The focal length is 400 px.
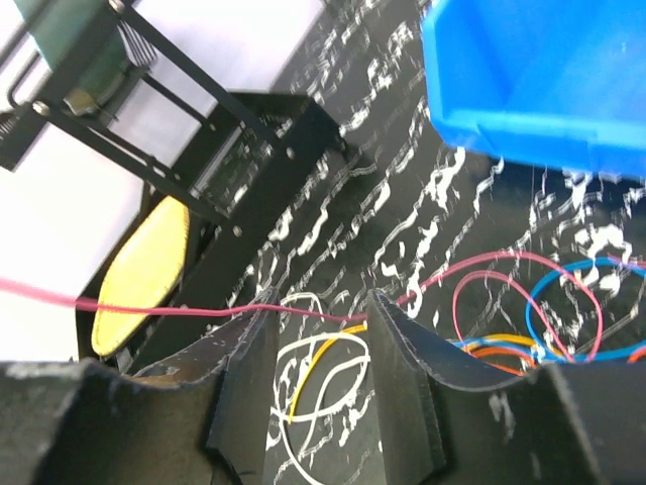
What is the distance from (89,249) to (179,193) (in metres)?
0.35

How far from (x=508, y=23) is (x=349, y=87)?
22.4cm

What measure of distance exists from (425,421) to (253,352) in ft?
0.15

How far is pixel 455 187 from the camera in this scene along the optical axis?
324mm

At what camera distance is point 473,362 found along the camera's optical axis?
81mm

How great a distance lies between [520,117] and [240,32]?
20.97 inches

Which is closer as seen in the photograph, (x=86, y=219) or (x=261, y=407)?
(x=261, y=407)

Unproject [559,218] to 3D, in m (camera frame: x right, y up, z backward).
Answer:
(0.155, 0.019, -0.261)

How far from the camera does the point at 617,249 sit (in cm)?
23.3

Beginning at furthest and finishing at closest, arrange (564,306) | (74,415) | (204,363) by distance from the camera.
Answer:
(564,306) > (204,363) > (74,415)

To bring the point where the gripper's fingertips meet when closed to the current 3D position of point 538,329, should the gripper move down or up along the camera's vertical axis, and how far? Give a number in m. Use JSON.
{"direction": "down", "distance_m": 0.031}

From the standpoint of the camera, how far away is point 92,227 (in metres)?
0.61

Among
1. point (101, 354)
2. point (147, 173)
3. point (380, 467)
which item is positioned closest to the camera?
point (380, 467)

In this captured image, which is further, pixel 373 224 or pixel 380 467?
pixel 373 224

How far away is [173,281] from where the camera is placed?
1.442 ft

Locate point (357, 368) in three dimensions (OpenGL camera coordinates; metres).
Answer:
(0.024, -0.095, -0.308)

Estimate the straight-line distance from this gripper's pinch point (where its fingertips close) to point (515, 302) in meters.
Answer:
0.16

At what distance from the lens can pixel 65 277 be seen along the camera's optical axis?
612 millimetres

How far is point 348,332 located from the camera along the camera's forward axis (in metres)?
0.33

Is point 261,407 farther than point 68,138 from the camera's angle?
No

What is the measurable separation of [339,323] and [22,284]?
1.731ft

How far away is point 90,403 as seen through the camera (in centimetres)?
3.6

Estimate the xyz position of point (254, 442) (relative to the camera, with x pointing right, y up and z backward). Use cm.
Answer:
(-1.7, -4.7, -9.5)

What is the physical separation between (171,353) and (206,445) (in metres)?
0.38

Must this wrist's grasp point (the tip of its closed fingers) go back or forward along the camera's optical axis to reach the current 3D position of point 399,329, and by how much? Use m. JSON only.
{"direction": "back", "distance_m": 0.048}

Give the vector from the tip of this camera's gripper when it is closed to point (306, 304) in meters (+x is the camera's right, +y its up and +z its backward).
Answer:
(-0.018, -0.035, -0.223)

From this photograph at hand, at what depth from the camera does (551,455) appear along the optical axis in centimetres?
3.4
